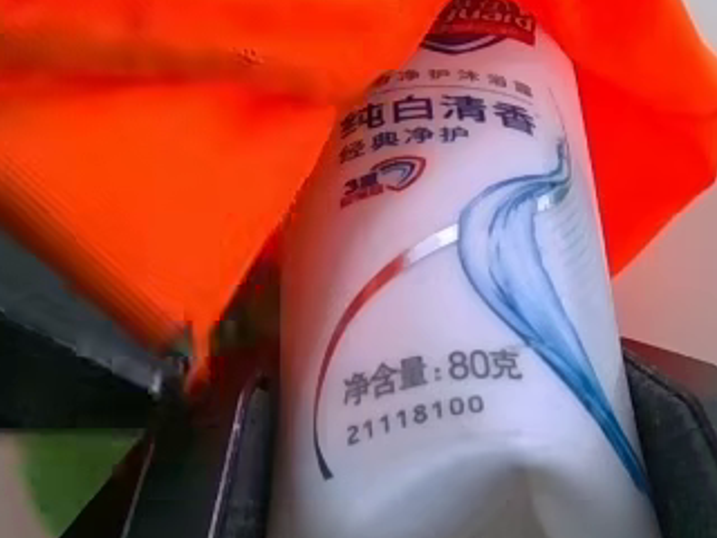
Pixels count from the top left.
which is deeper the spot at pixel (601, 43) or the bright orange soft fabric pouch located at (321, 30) The spot at pixel (601, 43) is deeper.
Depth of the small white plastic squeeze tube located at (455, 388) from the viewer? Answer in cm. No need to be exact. Roughly 7 cm.
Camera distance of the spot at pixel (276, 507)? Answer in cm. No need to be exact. Around 7 cm.
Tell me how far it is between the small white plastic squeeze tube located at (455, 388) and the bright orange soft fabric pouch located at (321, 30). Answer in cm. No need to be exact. Around 3 cm, point to point.
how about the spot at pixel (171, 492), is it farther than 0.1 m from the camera no
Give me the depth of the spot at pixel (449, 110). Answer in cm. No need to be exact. Roughly 9 cm from the viewpoint.
